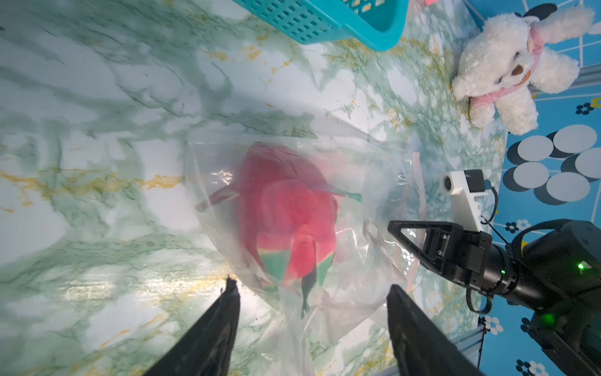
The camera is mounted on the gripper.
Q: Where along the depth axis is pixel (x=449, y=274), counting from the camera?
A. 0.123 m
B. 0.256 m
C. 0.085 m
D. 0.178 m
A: B
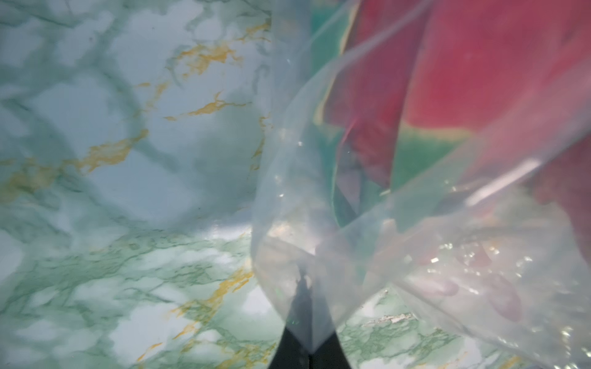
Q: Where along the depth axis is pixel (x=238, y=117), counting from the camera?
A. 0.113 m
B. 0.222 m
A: A
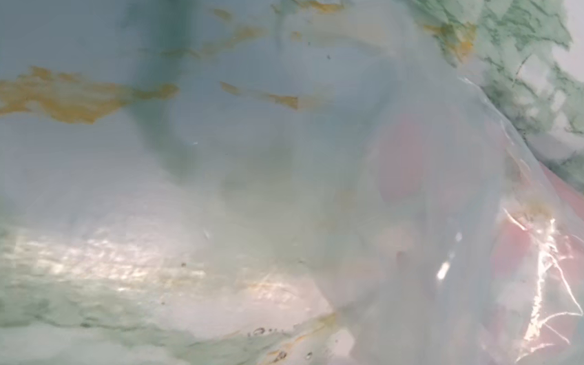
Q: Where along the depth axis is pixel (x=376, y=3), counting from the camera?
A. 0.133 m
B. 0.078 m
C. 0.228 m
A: A
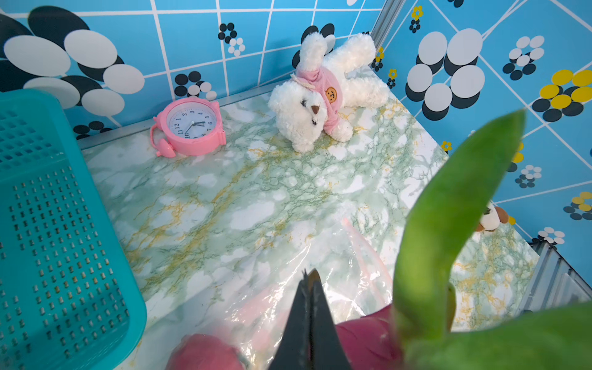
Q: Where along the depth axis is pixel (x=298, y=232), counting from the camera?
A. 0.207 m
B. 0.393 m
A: B
